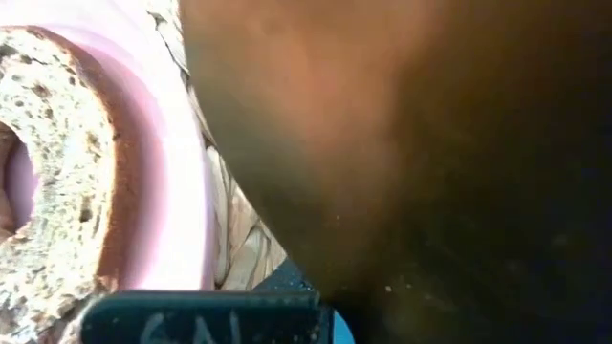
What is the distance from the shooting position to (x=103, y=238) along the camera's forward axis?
100 millimetres

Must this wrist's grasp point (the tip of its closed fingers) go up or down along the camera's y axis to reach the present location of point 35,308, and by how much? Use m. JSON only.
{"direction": "down", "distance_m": 0.027}

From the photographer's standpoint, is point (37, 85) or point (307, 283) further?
point (37, 85)

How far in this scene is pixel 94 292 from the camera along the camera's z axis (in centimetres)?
9.8

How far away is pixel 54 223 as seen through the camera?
0.10 metres

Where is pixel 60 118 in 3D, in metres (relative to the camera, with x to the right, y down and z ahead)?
(-0.088, -0.019, 0.108)

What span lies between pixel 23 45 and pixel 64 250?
0.266ft

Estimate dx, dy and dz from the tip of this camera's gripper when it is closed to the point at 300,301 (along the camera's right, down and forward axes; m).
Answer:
(-0.011, -0.004, -0.075)

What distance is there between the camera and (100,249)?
10.0cm

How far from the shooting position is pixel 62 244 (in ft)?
0.33

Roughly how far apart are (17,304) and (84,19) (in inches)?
4.10

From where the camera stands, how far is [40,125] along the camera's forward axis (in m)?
0.11

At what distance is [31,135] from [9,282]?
5.2 centimetres

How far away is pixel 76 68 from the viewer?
10.9 cm

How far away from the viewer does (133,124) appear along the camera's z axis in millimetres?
108

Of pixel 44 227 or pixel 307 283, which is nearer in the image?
pixel 307 283

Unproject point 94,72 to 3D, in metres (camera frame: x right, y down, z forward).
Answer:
(-0.077, -0.037, 0.109)

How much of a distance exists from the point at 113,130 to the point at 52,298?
0.197 feet

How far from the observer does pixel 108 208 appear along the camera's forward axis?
10.1 centimetres

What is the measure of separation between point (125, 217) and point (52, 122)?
0.04m

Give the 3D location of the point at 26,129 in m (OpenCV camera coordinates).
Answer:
(-0.103, -0.016, 0.111)

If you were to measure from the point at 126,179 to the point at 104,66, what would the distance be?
0.04 m

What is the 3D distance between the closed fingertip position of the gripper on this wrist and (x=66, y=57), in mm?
116

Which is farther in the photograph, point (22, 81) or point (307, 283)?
point (22, 81)
